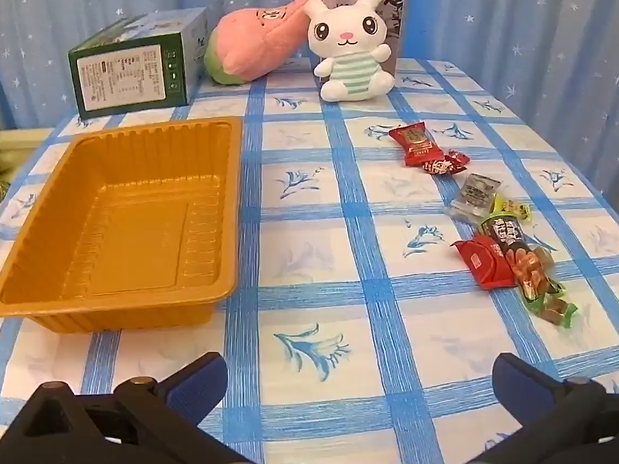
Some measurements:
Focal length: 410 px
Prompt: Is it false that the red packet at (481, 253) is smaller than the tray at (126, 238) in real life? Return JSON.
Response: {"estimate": "no"}

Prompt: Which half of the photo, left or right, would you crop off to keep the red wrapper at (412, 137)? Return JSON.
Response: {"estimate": "left"}

